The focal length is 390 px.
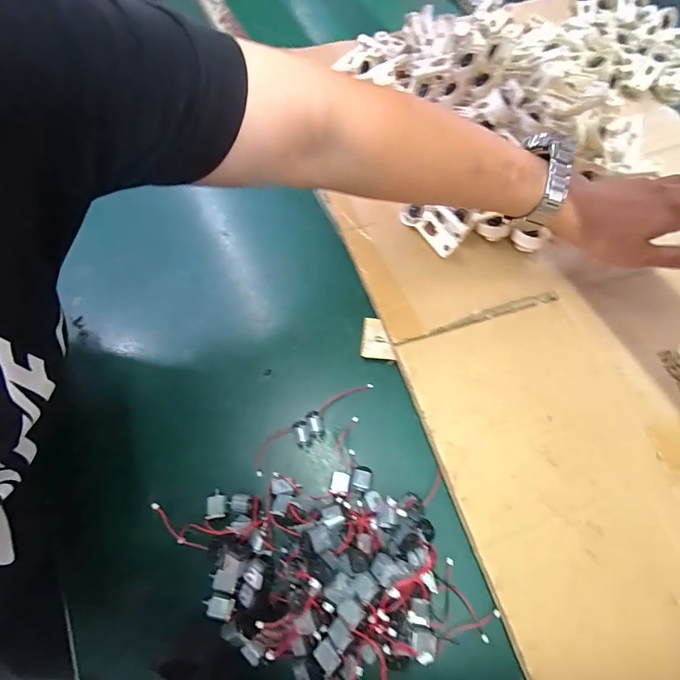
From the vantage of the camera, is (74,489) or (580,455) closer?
(580,455)

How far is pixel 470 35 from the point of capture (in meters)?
0.601

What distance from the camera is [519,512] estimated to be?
34.7 cm

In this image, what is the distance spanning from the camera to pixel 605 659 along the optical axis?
303 mm

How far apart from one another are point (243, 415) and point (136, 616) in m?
0.197

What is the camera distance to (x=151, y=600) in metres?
0.355

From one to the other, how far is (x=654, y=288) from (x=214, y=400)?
1.671 ft

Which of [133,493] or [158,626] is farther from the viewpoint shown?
[133,493]

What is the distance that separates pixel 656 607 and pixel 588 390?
0.621 feet

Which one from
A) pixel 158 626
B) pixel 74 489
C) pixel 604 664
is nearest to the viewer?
pixel 604 664

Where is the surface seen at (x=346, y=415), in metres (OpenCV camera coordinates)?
(0.008, 0.080, 0.411)

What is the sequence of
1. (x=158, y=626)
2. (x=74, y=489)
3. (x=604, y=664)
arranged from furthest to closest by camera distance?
(x=74, y=489) → (x=158, y=626) → (x=604, y=664)

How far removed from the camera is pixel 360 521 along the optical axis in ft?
1.139

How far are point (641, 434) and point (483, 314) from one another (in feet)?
0.625

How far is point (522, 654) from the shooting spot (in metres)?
0.299

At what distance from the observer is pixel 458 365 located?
0.401 m

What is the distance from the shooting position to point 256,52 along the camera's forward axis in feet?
0.892

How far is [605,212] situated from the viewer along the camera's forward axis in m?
0.362

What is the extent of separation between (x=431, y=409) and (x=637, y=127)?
1.643 feet

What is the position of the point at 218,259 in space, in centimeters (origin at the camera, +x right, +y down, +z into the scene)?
(-15.7, -10.4, 51.5)

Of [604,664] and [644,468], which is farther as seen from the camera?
[644,468]

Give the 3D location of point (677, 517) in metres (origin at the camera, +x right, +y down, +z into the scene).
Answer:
(0.307, 0.162, 0.346)

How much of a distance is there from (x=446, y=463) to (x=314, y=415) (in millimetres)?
136
